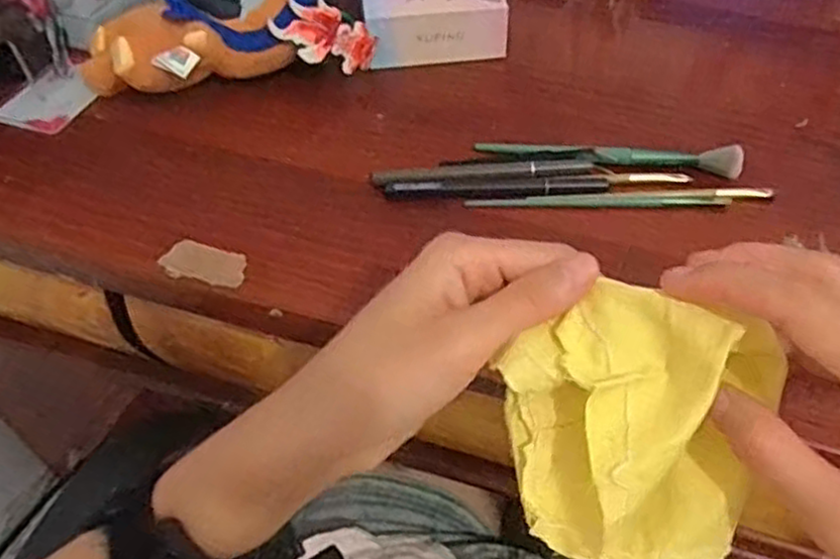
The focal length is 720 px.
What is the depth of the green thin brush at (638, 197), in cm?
40.8
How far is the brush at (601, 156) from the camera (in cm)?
42.7
